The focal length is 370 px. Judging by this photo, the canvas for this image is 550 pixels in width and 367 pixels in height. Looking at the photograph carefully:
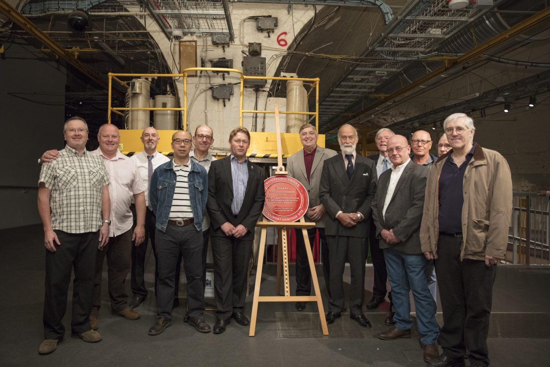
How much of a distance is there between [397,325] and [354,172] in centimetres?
159

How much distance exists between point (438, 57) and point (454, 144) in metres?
6.10

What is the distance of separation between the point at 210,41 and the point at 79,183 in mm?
4591

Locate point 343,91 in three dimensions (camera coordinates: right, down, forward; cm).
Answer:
(214, -287, 1153)

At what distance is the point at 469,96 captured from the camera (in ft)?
34.1

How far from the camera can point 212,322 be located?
3979 millimetres

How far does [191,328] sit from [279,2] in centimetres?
563

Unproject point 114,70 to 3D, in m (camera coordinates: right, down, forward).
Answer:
(-5.51, -3.87, 12.64)

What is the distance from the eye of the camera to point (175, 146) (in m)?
3.75

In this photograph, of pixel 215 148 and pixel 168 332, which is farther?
pixel 215 148

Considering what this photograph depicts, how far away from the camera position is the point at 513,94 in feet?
31.5

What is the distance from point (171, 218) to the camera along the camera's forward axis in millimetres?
3715

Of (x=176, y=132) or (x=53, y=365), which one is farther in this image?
(x=176, y=132)

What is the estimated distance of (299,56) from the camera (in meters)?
9.54

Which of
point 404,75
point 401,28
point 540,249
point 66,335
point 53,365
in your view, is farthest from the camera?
point 404,75

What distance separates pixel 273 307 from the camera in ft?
14.7

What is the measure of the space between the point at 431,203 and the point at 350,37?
7089mm

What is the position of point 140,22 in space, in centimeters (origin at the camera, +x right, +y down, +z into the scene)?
(-276, -331, 759)

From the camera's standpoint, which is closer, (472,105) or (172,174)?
(172,174)

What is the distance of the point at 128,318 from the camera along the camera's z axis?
4.05 m

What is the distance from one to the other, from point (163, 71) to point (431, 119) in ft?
30.6

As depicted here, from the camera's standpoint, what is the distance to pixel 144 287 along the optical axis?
4629 mm

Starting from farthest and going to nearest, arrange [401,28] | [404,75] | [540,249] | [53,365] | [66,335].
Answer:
[404,75]
[540,249]
[401,28]
[66,335]
[53,365]
